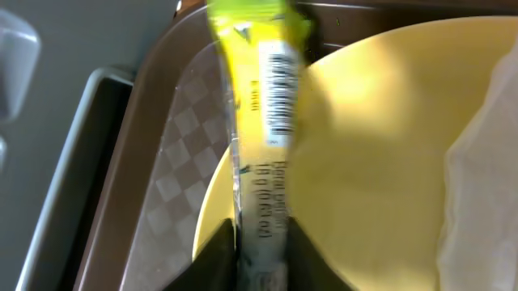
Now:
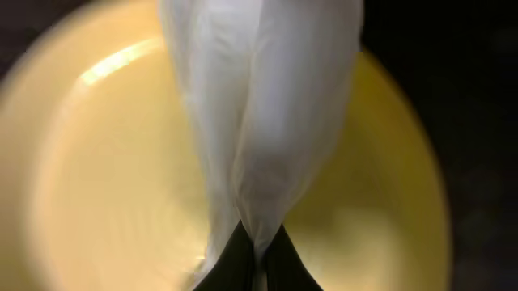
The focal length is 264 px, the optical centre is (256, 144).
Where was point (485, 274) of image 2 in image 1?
out of view
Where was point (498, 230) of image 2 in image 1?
out of view
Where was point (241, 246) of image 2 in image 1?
on the gripper
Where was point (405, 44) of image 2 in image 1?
out of view
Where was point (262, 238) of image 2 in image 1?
on the gripper
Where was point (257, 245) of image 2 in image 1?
on the gripper
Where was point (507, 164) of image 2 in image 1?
out of view
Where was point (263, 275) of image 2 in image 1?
on the gripper
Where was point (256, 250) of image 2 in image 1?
on the gripper
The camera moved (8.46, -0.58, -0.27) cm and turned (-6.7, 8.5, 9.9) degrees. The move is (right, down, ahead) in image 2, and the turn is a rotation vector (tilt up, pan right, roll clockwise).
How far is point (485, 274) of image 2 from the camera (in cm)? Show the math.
In image 1: out of view, so can't triangulate
Estimated depth ~ 10.4 cm
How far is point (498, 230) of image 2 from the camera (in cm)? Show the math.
In image 1: out of view, so can't triangulate
Estimated depth ~ 10.2 cm
